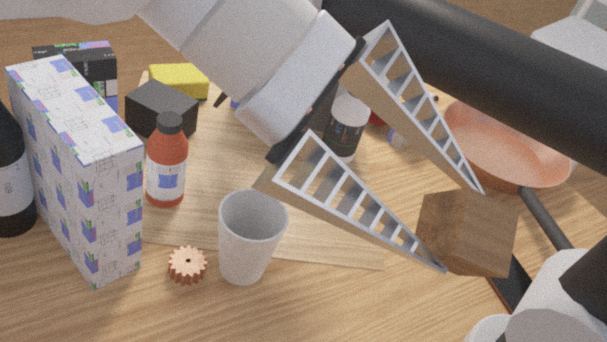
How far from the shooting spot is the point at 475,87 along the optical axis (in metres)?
0.475

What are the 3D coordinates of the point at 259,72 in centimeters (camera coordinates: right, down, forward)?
(-2.1, -4.8, 25.7)

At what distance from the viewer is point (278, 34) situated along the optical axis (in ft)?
0.830

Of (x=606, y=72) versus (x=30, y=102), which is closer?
(x=606, y=72)

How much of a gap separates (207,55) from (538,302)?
0.422 metres

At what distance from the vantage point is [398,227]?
298 mm

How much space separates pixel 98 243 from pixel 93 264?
0.034 m

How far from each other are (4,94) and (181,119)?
4.771 ft

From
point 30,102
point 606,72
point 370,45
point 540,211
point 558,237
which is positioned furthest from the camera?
point 540,211

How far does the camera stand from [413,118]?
310 millimetres

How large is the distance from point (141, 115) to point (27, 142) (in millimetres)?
210

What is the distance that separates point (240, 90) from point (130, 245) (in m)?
0.387

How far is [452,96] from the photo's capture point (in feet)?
1.666

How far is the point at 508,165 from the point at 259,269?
54.7 cm

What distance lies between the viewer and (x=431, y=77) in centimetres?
50.3

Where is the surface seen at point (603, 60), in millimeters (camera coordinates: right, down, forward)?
(1123, -415, 1972)

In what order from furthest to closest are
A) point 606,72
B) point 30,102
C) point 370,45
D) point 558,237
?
1. point 558,237
2. point 30,102
3. point 606,72
4. point 370,45

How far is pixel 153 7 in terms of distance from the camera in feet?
0.829

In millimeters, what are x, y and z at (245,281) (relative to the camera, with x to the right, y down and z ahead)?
(-71, 135, 642)

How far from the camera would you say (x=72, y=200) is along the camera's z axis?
0.531 meters

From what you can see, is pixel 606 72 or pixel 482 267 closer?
pixel 482 267

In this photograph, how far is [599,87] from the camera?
426 millimetres

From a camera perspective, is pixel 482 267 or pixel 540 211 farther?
pixel 540 211
